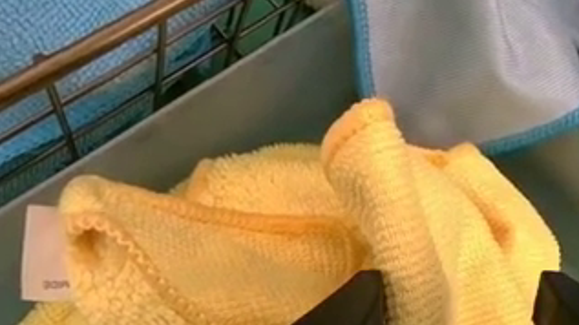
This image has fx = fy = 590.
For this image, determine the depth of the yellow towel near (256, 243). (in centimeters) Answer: 14.7cm
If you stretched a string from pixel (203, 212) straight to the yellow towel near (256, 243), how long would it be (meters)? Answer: 0.016m
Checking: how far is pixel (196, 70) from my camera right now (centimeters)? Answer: 19.7cm
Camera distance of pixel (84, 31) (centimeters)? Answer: 16.3cm
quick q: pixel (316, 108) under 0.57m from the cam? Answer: yes
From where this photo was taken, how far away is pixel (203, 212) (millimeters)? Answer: 151mm
